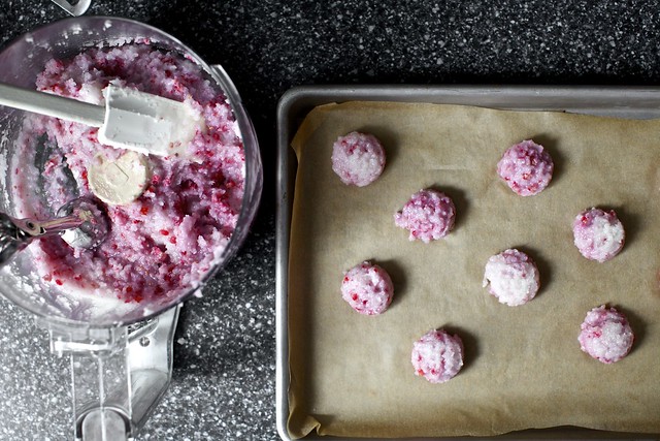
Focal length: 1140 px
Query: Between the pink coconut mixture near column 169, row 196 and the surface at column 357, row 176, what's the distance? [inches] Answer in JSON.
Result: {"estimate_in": 5}
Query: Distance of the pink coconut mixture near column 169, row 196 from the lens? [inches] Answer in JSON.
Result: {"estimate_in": 31}
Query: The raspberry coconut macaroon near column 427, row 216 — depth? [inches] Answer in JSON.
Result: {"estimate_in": 31}
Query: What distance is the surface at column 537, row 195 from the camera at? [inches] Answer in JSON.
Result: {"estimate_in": 32}
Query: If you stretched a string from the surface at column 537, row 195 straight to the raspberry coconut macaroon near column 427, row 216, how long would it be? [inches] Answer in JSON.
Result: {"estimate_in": 3}
